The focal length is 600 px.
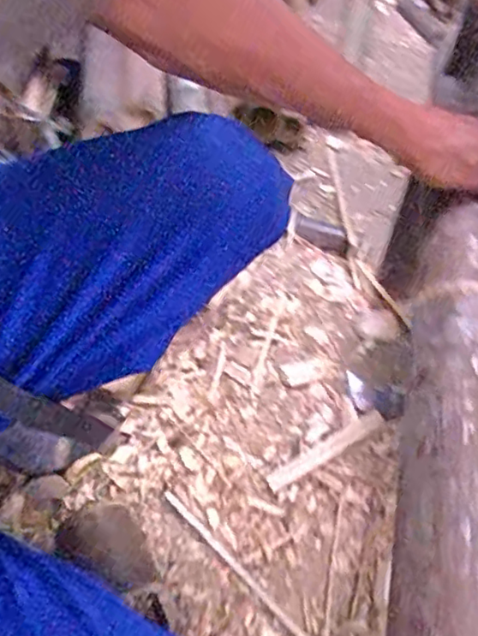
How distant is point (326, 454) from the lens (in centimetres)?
73.3

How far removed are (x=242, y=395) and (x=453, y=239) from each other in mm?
414

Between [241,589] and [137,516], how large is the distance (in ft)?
0.46

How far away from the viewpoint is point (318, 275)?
3.018 feet

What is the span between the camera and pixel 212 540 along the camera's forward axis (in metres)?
0.68

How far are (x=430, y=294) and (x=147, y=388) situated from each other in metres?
0.47

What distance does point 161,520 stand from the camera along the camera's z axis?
690 millimetres

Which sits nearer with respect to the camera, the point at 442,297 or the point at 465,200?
the point at 442,297

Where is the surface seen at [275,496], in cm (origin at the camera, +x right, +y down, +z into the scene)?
(4.3, 20.6, 70.5)

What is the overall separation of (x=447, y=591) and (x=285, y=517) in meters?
0.40

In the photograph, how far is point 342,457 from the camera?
0.73 m

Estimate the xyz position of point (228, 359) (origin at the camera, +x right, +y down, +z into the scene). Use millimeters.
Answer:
(-14, 57, 830)

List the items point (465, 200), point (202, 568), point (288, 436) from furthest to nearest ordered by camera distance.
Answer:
point (288, 436)
point (202, 568)
point (465, 200)

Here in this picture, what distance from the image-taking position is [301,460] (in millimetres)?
727

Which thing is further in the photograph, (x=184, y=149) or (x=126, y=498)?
(x=126, y=498)

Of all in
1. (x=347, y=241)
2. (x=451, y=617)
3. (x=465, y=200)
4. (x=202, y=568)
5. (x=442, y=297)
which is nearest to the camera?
(x=451, y=617)

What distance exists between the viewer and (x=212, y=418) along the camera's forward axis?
0.77 meters

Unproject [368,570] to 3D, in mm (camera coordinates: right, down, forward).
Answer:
(141, 273, 653)

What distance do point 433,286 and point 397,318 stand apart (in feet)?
1.41

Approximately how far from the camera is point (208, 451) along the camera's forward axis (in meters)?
0.74

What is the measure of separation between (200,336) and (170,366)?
0.201 feet

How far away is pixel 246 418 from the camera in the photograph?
2.528 ft
